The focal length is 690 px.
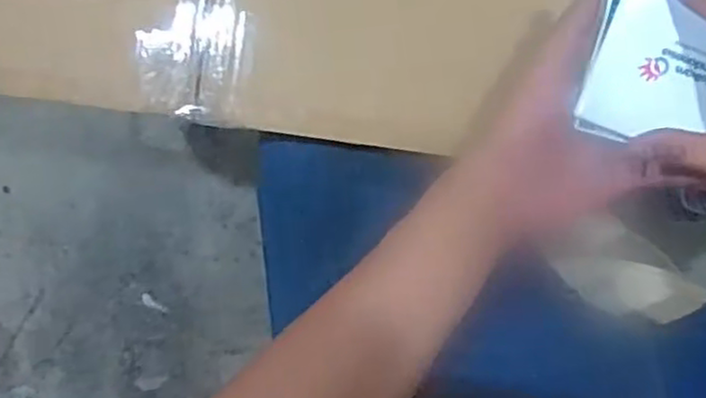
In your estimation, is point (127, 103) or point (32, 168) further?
point (32, 168)

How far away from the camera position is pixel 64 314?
4.736 ft

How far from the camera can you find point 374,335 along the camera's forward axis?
39.6cm

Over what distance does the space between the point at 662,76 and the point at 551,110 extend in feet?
0.21

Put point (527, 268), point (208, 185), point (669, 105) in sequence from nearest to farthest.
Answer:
point (669, 105), point (527, 268), point (208, 185)

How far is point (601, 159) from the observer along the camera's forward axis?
1.351ft

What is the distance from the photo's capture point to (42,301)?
1449mm

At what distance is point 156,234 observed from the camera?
138.8 cm

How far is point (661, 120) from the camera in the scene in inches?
14.80

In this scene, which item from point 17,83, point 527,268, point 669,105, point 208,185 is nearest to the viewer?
point 669,105

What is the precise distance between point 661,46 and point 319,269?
27.9 cm

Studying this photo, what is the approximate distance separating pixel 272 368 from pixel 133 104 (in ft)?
0.82

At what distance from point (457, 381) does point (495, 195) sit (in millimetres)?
125

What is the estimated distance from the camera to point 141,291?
140.7cm

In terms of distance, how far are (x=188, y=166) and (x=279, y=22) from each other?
2.894 ft

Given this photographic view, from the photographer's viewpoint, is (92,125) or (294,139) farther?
(92,125)

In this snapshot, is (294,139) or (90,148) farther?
(90,148)

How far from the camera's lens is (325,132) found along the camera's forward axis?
51.5cm

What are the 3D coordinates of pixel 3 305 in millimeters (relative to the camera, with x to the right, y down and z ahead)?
(-699, 212, 1460)

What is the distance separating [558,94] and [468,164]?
0.223ft

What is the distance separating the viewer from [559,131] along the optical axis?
408 mm

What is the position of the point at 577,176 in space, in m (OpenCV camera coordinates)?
(0.138, -0.014, 0.415)

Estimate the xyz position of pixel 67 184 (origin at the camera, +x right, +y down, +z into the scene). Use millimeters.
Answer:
(-564, -31, 1421)
